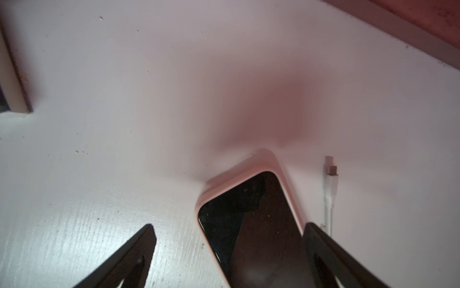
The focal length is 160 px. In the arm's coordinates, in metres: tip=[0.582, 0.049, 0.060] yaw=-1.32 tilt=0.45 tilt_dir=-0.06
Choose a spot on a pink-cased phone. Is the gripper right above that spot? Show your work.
Pink-cased phone: pixel (251, 219)
Going straight down, the gripper lands at: (221, 207)
Offset right in the image ≈ 0.026 m
Offset up in the image ≈ -0.013 m
Image right, in the arm's axes = (cos(yaw), sin(yaw)) = (cos(-1.32), sin(-1.32)) = (0.248, -0.969)
Image up, in the arm's axes = (-sin(yaw), cos(yaw)) = (0.969, 0.248)
Move = offset right × image right + offset up × image up = 0.026 × (0.248, -0.969) + (-0.013) × (0.969, 0.248) = (-0.006, -0.028) m
Target = tip + move = (0.582, 0.049) + (-0.006, -0.028) = (0.576, 0.021) m
Distance to move = √((-0.006)² + (-0.028)²) = 0.029 m
Lined up (within 0.02 m)? 0.029 ≥ 0.02, so no
